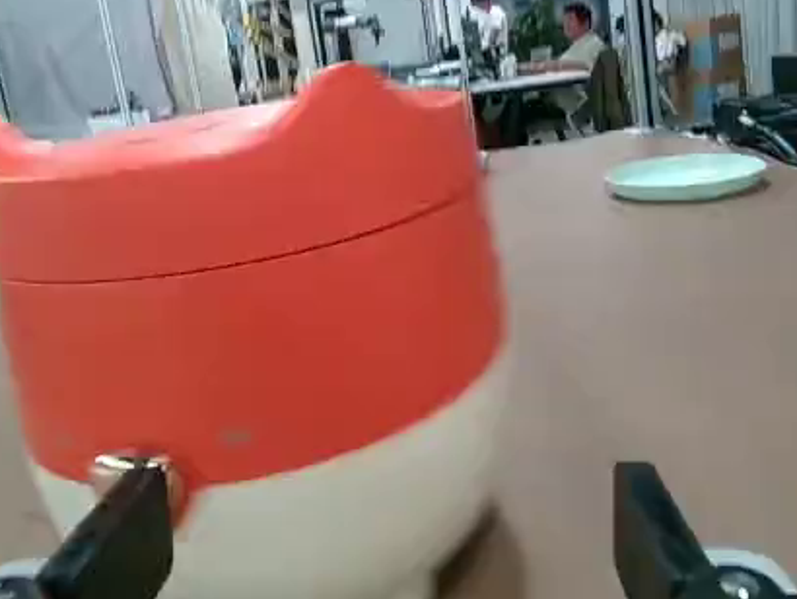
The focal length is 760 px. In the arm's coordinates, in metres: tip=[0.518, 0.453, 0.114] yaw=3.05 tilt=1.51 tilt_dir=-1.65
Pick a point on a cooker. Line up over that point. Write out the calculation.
Cooker: at (255, 376)
Spot straight below the gripper: below the picture
Gap right in the picture ~ -0.040 m
Gap up in the picture ~ 0.046 m
Picture right, in the arm's axes = (cos(yaw), sin(yaw)) = (cos(3.05), sin(3.05)) = (-0.996, 0.091)
Picture up, in the arm's axes = (-sin(yaw), cos(yaw)) = (-0.091, -0.996)
Move = gap right * picture right + gap up * picture up = -0.040 * (-0.996, 0.091) + 0.046 * (-0.091, -0.996) = (0.036, -0.049) m
New position = tip + move = (0.518, 0.453) + (0.036, -0.049) = (0.554, 0.404) m
Distance to move = sqrt(0.036**2 + (-0.049)**2) = 0.061 m
Lined up before moving (within 0.02 m)? 0.061 >= 0.02, so no
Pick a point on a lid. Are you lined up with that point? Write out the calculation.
Lid: at (222, 181)
Spot straight below the gripper: below the picture
Gap right in the picture ~ -0.039 m
Gap up in the picture ~ 0.045 m
Picture right, in the arm's axes = (cos(yaw), sin(yaw)) = (cos(3.05), sin(3.05)) = (-0.996, 0.091)
Picture up, in the arm's axes = (-sin(yaw), cos(yaw)) = (-0.091, -0.996)
Move = gap right * picture right + gap up * picture up = -0.039 * (-0.996, 0.091) + 0.045 * (-0.091, -0.996) = (0.035, -0.048) m
New position = tip + move = (0.518, 0.453) + (0.035, -0.048) = (0.553, 0.405) m
Distance to move = sqrt(0.035**2 + (-0.048)**2) = 0.059 m
Lined up (within 0.02 m)? 0.059 >= 0.02, so no
